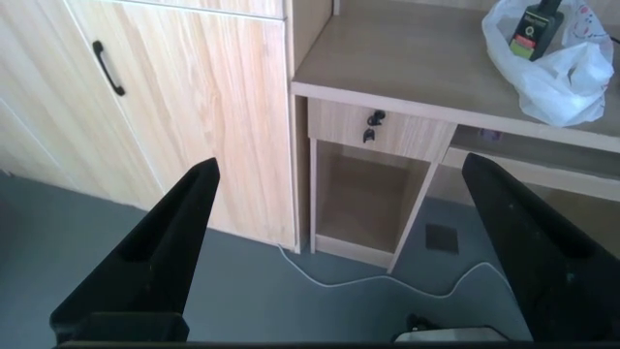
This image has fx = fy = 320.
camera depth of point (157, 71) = 62.7 centimetres
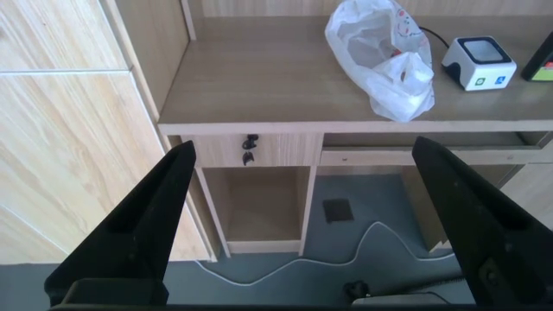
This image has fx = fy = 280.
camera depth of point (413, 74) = 44.1 centimetres
